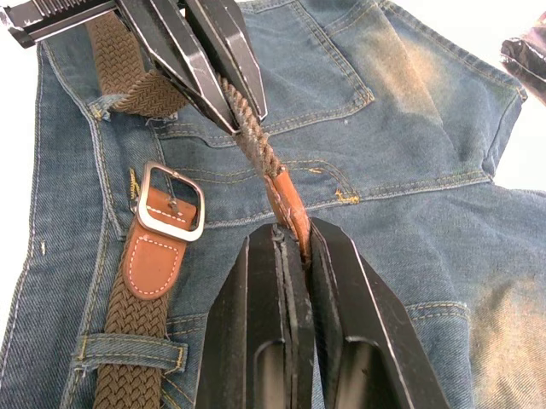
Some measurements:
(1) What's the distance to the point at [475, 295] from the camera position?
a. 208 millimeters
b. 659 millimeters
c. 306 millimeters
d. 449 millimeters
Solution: a
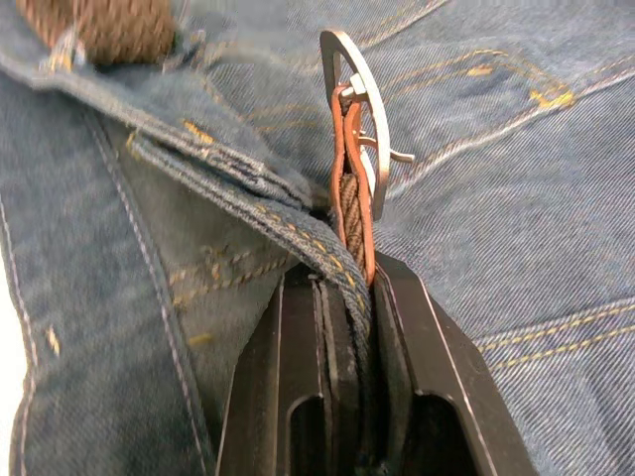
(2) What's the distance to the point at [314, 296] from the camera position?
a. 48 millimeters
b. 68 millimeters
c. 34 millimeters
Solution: b
